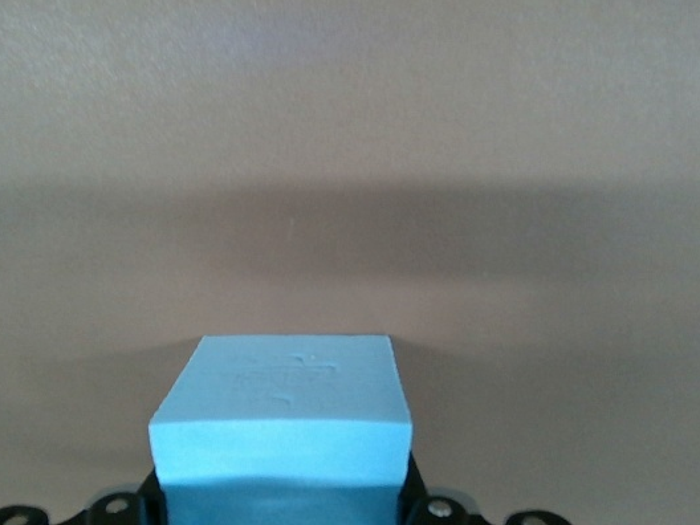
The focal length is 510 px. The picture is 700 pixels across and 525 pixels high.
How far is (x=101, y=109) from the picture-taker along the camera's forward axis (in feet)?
0.49

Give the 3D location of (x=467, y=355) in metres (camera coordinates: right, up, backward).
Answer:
(0.040, -0.032, -0.177)

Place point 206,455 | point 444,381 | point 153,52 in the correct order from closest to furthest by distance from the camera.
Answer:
point 206,455 → point 153,52 → point 444,381

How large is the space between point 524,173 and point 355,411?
0.09 meters

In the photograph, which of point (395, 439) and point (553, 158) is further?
point (553, 158)

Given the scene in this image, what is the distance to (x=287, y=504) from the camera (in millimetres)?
119

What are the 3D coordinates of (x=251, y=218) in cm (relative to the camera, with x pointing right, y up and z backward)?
(-3.1, 1.4, -16.1)

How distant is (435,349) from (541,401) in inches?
1.73

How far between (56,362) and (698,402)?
0.23 m

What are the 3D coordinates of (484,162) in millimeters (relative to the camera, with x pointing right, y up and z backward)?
(42, 31, -162)

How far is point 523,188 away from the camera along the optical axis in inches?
6.47

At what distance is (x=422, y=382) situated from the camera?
17.8cm

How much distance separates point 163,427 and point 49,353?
7.9cm

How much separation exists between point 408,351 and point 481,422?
39 mm

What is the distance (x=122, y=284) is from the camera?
16.2 cm

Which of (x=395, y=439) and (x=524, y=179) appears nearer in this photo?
(x=395, y=439)

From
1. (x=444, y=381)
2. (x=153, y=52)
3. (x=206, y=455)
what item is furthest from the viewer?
(x=444, y=381)

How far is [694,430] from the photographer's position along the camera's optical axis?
0.623 feet

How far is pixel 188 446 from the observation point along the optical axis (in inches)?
4.51

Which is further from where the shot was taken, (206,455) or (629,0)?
(629,0)

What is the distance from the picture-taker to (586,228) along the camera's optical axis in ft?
0.55

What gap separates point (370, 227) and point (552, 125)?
6.4 centimetres

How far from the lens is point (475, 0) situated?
0.493 feet
